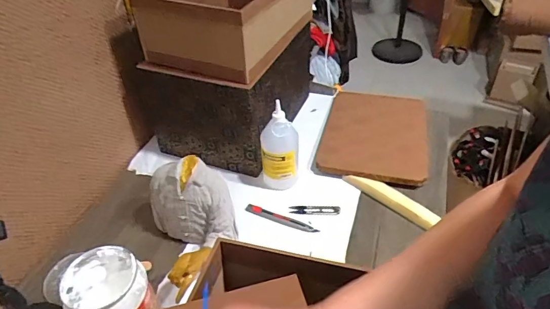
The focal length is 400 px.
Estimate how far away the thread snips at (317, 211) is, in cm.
82.9
